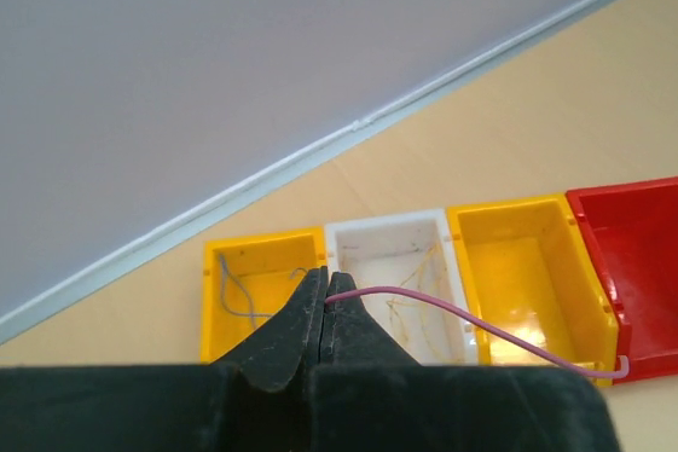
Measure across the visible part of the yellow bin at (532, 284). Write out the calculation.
Physical size ≈ 12.1 cm
Edges: (468, 304), (594, 273)
Size in the image = √((594 - 468)² + (304 - 273)²) = 130 px
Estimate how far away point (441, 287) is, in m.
0.465
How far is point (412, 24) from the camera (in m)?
0.555
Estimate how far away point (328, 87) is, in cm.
55.8
